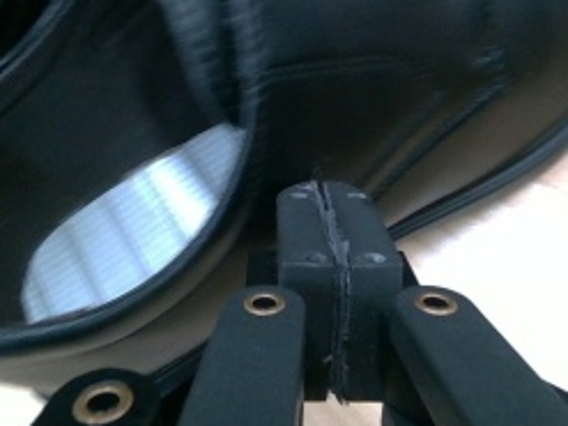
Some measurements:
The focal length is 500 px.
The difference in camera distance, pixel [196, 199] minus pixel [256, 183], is 9.4 cm.
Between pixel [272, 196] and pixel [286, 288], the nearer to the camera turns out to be pixel [286, 288].
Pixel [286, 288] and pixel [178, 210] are 12.4 cm apart.
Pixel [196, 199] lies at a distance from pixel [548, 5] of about 12.9 cm.
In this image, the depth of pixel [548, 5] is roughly 12.6 cm.
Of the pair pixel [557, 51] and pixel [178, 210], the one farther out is pixel [178, 210].
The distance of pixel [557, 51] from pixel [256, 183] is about 9.6 cm.
